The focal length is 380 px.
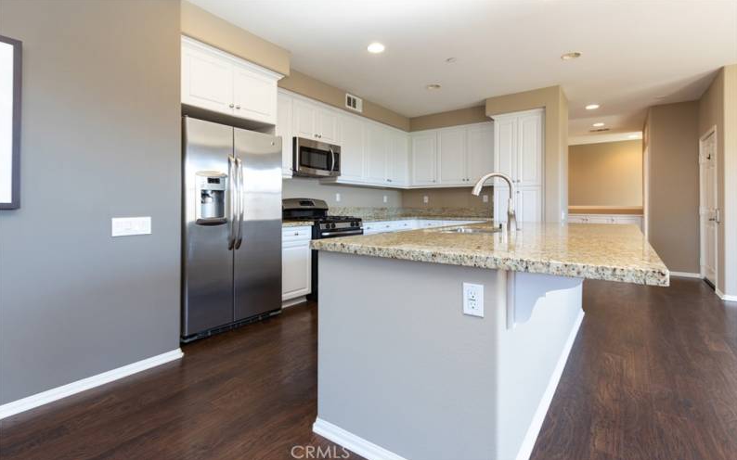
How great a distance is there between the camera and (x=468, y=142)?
5.61 meters

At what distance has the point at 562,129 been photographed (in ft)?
15.4

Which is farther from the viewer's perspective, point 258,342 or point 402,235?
point 258,342

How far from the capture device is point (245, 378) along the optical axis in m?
2.24

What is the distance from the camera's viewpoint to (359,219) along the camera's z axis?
4.50 m

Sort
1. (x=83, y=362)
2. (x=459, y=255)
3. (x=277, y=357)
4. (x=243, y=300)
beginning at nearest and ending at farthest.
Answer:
(x=459, y=255)
(x=83, y=362)
(x=277, y=357)
(x=243, y=300)

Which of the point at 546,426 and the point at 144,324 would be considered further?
the point at 144,324

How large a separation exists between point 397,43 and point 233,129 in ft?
5.45

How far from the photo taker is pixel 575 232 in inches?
84.2

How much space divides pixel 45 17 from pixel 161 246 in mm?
1345

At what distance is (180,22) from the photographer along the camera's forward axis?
2.59m

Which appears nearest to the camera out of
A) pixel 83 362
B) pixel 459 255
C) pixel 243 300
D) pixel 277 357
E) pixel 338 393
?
pixel 459 255

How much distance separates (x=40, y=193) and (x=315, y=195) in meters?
3.13

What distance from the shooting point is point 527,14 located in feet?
9.57

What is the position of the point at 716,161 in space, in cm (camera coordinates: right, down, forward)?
(402, -79, 439)

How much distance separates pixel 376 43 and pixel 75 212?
8.77ft

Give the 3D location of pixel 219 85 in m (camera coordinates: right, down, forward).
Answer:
(-1.19, -1.15, 3.02)

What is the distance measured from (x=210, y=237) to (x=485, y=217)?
423cm

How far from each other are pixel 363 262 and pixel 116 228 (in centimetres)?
164

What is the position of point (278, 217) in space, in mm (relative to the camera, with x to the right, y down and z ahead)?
(-802, -112, 3385)

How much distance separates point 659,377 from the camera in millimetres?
2268

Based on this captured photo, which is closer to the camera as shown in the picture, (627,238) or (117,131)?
(627,238)

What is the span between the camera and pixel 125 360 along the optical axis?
7.55ft
